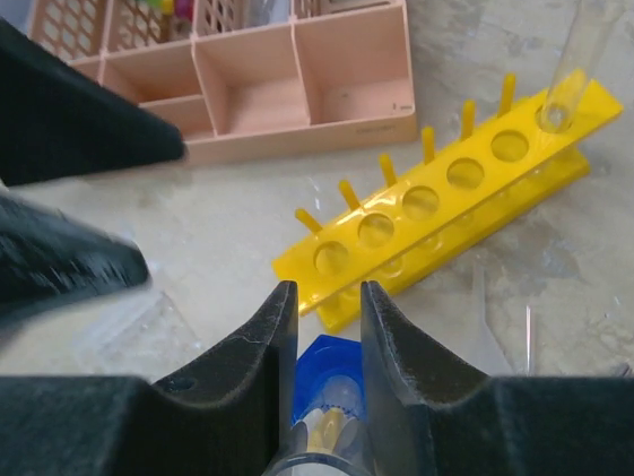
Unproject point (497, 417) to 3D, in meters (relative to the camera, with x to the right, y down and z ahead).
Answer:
(0.012, 0.012, 0.032)

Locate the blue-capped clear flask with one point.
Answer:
(326, 369)

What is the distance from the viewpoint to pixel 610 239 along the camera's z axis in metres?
0.34

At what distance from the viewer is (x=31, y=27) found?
1.420 ft

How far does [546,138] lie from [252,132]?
21.9cm

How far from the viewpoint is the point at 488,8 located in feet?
1.40

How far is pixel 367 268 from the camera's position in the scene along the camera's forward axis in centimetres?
29.0

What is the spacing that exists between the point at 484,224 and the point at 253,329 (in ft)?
0.94

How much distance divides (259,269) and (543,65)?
28.9 cm

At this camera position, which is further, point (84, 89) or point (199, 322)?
point (199, 322)

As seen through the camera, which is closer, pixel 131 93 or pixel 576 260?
pixel 576 260

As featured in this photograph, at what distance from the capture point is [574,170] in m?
0.35

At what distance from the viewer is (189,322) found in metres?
0.41

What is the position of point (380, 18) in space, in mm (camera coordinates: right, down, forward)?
(46, -159, 354)

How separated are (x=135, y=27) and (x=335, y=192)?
0.24m

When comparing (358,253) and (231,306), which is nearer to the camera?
(358,253)

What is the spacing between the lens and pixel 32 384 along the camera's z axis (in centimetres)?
3.5

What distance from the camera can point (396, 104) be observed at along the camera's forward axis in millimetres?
417
